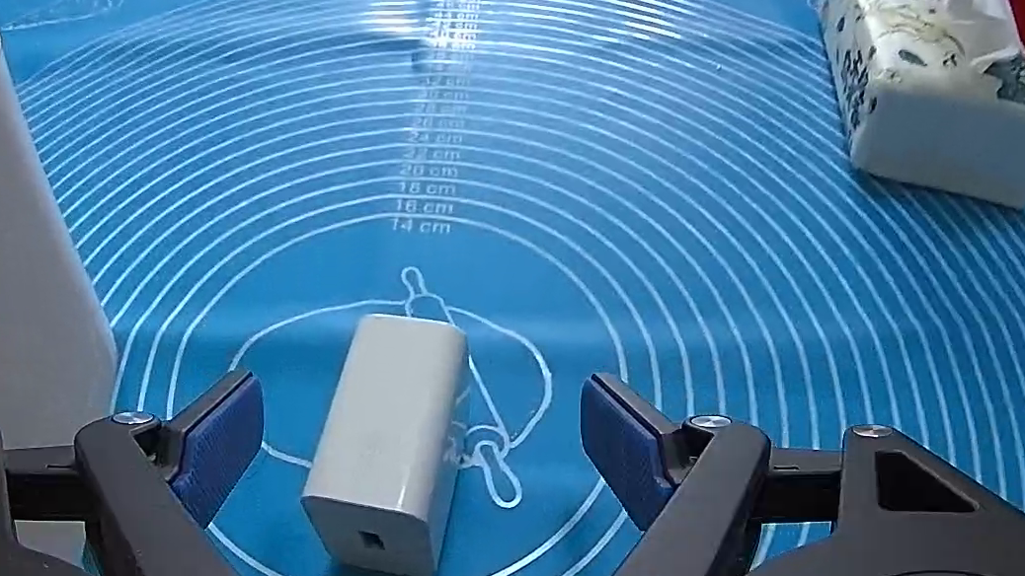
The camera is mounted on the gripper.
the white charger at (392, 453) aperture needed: 3 cm
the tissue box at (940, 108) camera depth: 23 cm
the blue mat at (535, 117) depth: 30 cm
